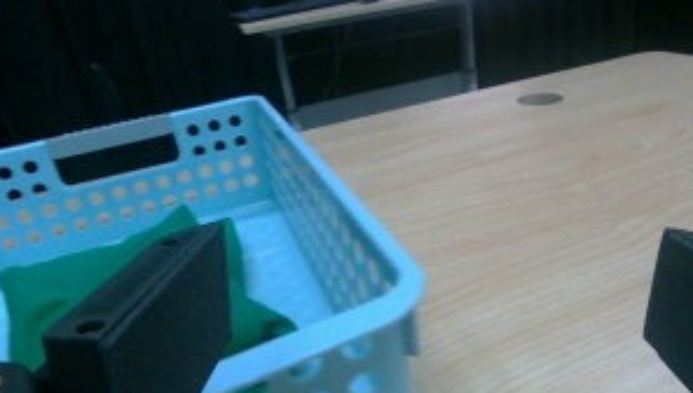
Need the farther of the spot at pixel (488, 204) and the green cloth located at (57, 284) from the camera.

spot at pixel (488, 204)

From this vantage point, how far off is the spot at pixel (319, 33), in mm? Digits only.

2008

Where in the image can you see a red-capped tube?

Not found.

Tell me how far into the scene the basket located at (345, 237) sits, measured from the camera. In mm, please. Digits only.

199

